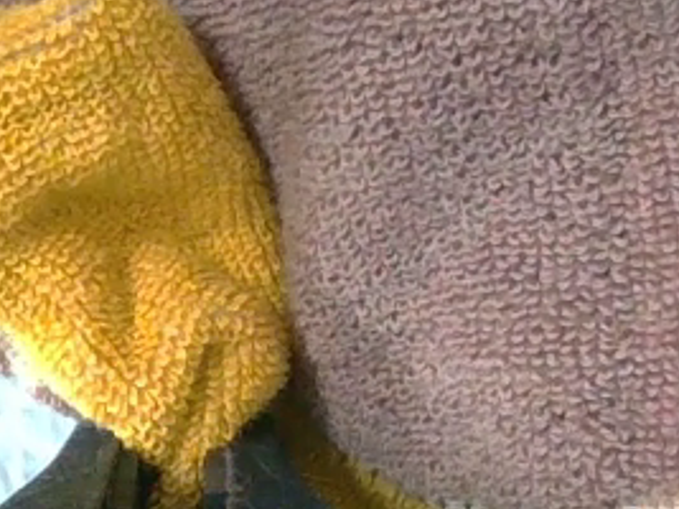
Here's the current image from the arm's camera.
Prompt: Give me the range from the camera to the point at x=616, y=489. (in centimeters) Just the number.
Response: 10.4

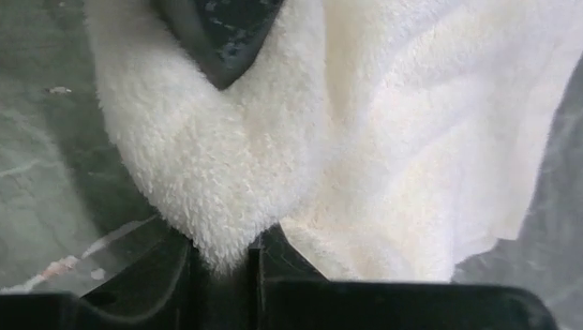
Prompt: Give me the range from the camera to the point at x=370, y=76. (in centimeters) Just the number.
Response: 14.3

